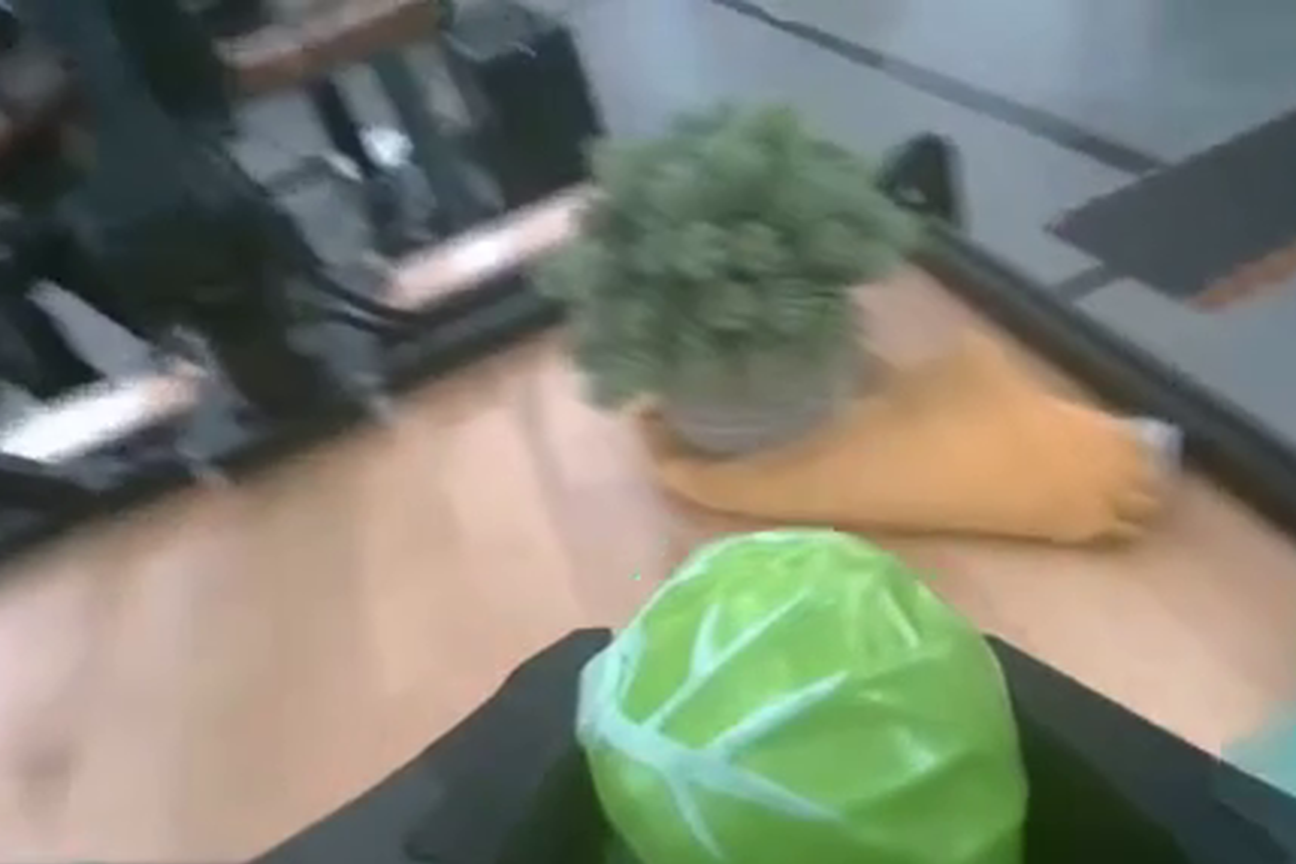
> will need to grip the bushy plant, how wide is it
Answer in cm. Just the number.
10.4
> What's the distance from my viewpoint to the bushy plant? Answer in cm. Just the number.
36.3
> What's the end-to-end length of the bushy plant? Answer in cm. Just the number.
14.9
